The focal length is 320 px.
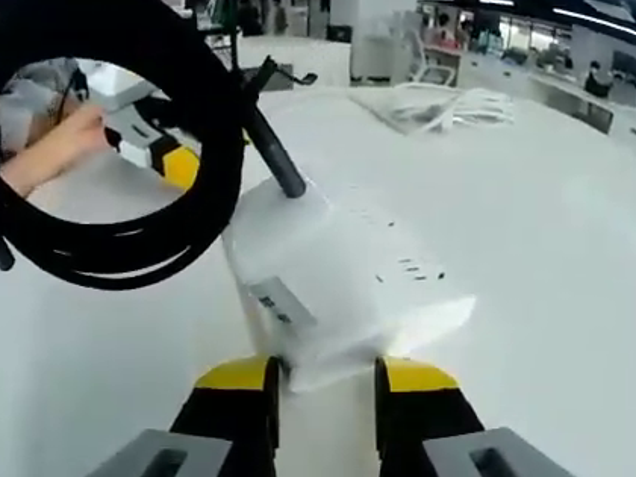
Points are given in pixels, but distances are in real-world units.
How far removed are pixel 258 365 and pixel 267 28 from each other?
559.8 cm

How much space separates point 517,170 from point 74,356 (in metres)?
0.43

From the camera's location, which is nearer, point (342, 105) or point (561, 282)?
point (561, 282)

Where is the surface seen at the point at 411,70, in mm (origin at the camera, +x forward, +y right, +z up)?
(2941, 973, 1763)

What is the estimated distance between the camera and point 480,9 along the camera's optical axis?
363.5cm

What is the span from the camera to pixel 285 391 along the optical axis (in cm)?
12.4

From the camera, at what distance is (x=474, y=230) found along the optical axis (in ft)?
0.72

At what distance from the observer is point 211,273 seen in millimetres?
182

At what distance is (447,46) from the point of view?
9.423ft

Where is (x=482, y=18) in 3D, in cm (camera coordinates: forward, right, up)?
(363.4, 254.3, 339.6)

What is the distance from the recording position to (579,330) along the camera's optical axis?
140 mm

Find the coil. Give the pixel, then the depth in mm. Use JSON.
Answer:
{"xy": [105, 261], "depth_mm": 97}

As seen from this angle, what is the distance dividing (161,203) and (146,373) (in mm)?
155

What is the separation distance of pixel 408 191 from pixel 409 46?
3.48 m

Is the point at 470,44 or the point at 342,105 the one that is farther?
the point at 470,44

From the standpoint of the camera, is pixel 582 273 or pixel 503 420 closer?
pixel 503 420

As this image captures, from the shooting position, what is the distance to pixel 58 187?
0.27 m

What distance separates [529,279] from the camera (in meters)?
0.18
